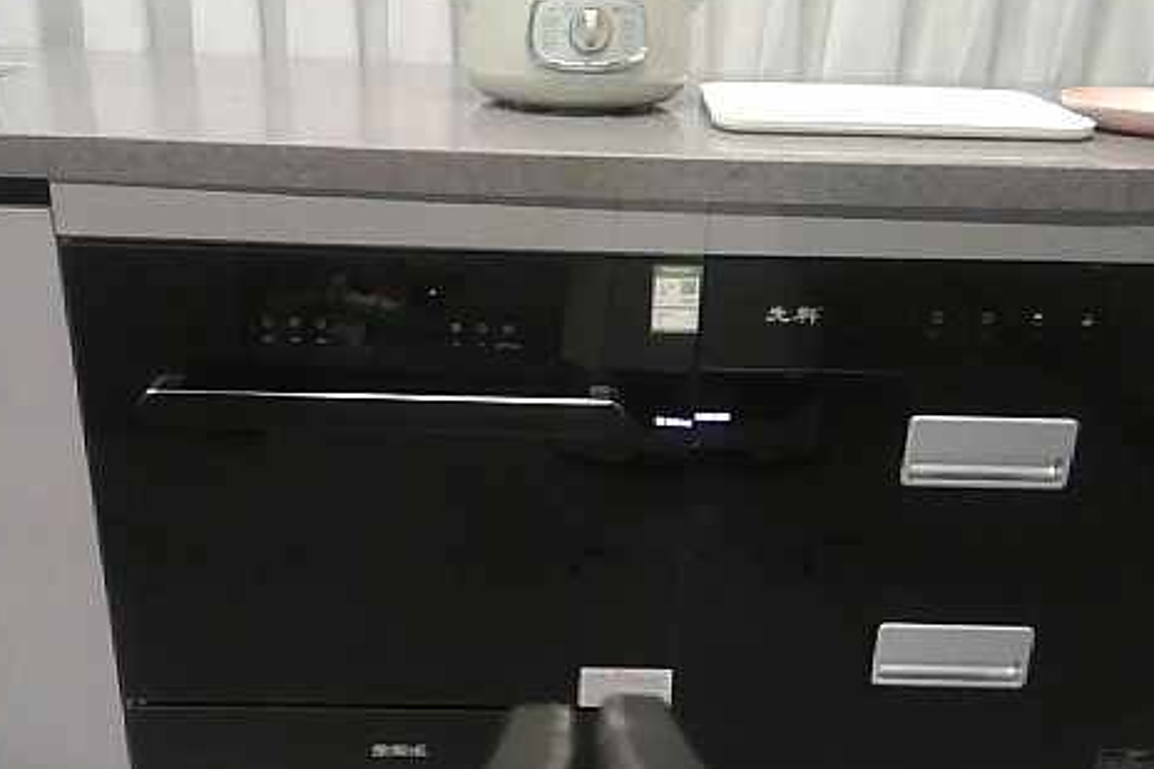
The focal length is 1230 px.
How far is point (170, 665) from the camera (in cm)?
129.9
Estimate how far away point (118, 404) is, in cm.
117.4
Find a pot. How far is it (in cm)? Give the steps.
Location: (580, 38)
Edge pixels: (464, 33), (690, 40)
Size in the image = sqrt((690 - 464)**2 + (40 - 33)**2) = 226 px
Actual size ~ 23.5 cm
Distance from the camera = focal length * actual size / size in the image = 1230 * 23.5 / 226 = 127.9 cm
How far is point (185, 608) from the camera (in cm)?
127.0
